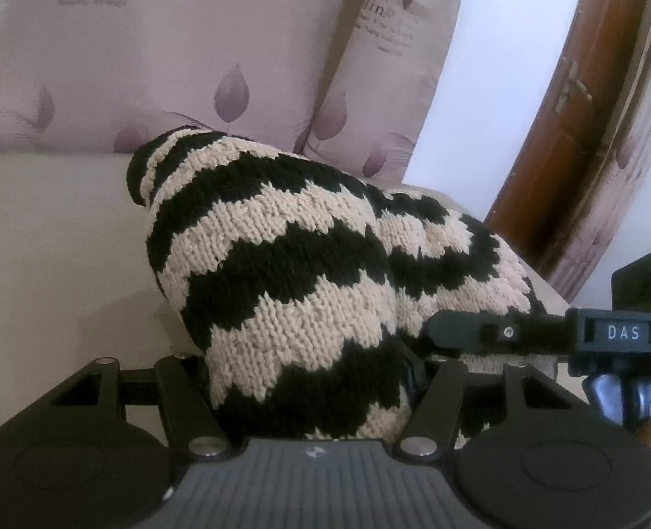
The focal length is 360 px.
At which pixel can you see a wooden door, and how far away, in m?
(575,127), 0.891 m

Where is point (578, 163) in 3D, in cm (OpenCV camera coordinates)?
(90.8, -35.5, 101.7)

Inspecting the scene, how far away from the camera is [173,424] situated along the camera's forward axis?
66 mm

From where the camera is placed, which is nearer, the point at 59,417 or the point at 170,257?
the point at 59,417

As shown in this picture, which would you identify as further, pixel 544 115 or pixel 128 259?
pixel 544 115

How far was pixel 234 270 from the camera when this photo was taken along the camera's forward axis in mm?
95

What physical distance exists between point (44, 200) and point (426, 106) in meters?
0.640

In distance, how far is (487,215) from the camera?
982mm

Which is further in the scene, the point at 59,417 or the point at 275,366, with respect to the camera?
the point at 275,366

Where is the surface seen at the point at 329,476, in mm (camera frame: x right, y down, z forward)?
(1, 36, 54)

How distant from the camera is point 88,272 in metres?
0.259

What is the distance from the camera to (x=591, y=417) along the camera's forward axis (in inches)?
2.28

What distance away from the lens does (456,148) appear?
0.757 metres

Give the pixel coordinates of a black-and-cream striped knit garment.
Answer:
[280, 262]

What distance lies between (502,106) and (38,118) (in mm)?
915

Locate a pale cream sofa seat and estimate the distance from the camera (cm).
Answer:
[29, 233], 26.2 cm

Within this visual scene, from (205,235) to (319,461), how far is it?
0.226 feet

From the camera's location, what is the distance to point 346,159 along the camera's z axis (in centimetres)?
62.6

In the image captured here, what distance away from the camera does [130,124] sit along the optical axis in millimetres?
423

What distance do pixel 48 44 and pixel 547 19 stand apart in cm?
98.4
